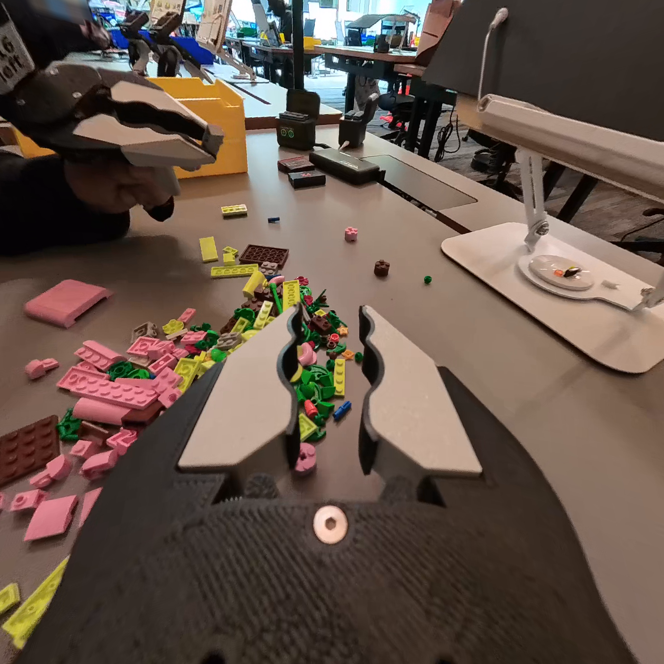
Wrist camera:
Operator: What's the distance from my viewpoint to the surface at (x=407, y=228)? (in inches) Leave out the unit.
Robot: 15.0
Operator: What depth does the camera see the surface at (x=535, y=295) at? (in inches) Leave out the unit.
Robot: 11.3
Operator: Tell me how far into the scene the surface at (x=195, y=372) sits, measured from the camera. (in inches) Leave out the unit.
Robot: 7.6
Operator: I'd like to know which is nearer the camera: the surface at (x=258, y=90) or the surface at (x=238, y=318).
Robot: surface at (x=238, y=318)
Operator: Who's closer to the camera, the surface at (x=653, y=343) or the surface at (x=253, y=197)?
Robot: surface at (x=653, y=343)
